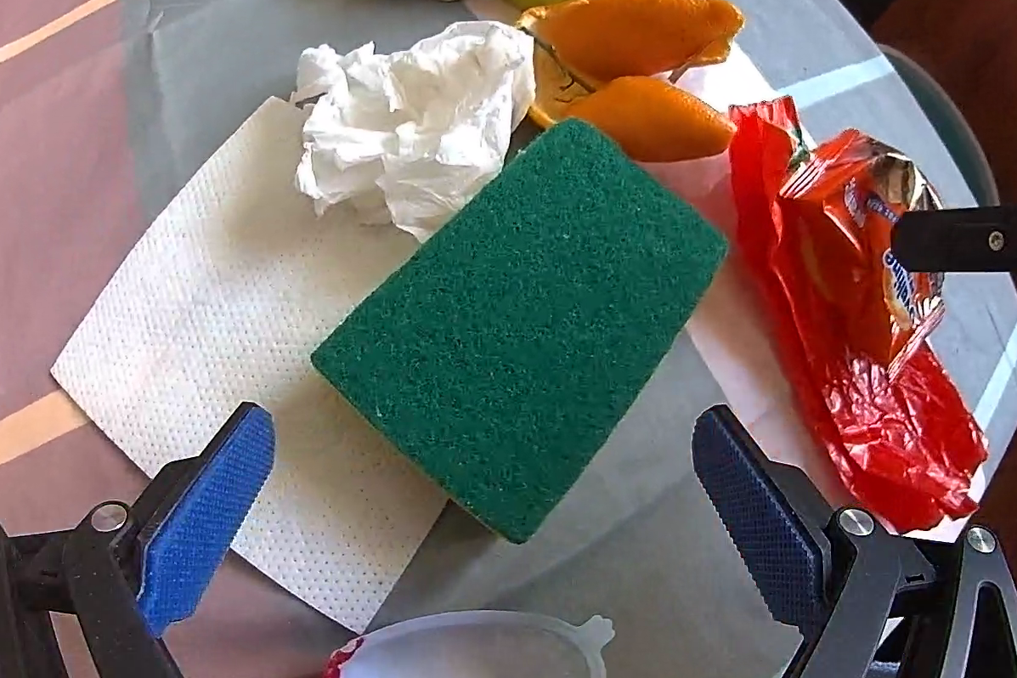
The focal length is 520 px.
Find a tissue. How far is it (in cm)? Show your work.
Position in the image: (403, 135)
Edges: (302, 136), (513, 127)
Apparent size = √((513 − 302)² + (136 − 127)²) = 211 px
True size ≈ 6.5 cm
Distance = focal length × true size / apparent size = 520 × 6.5 / 211 = 16.0 cm
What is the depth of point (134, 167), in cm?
16.7
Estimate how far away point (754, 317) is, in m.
0.178
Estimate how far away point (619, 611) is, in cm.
13.4
